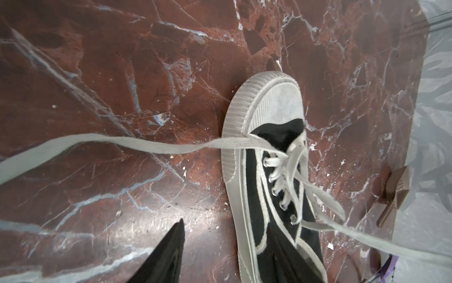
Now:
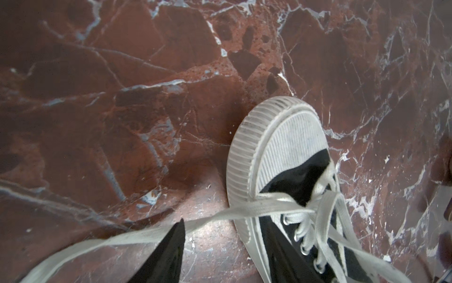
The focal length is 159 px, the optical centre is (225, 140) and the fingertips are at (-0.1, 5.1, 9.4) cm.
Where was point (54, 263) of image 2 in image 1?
[68, 141]
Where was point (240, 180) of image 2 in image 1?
[237, 121]
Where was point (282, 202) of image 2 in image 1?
[266, 144]
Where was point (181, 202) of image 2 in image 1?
[183, 132]
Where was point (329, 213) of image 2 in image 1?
[297, 158]
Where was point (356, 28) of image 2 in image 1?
[336, 50]
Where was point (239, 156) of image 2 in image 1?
[240, 103]
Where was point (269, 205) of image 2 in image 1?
[256, 142]
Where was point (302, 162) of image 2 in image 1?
[284, 122]
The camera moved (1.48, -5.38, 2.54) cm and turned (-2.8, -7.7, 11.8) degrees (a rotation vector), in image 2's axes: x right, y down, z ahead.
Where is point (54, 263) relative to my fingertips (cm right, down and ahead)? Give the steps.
In image 1: (68, 141)
Lens distortion: small
Without the rotation = (68, 141) rotated by (2.8, 7.7, -11.8) degrees = (108, 160)
Parallax in y = 160 − 263 = -103 px
Pixels from centre = 160 − 140 = 20 px
Depth = (focal length × move down − pixels from centre × move ahead) ÷ parallax = (159 × (-5.38) − 20 × 2.54) ÷ (-103) = (-855.42 − 50.8) ÷ (-103) = -906.22 ÷ (-103) = 8.8 cm
Right of the camera ≈ -9.5 cm
Down from the camera ≈ 6.3 cm
Offset = (right, down, depth) − fingertips = (-9.5, 6.3, 8.8) − (-0.1, 5.1, 9.4) = (-9.4, 1.2, -0.6) cm
Between the fingers? no
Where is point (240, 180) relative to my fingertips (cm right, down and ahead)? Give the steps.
In image 1: (237, 121)
Lens distortion: small
Without the rotation = (237, 121) rotated by (2.8, 7.7, -11.8) degrees = (254, 108)
Parallax in y = 108 − 180 = -72 px
Pixels from centre = 108 − 140 = -32 px
Depth = (focal length × move down − pixels from centre × move ahead) ÷ parallax = (159 × (-5.38) − (-32) × 2.54) ÷ (-72) = (-855.42 − (-81.28)) ÷ (-72) = -774.14 ÷ (-72) = 10.8 cm
Right of the camera ≈ 1.0 cm
Down from the camera ≈ 2.5 cm
Offset = (right, down, depth) − fingertips = (1.0, 2.5, 10.8) − (-0.1, 5.1, 9.4) = (1.1, -2.6, 1.4) cm
Between the fingers? no
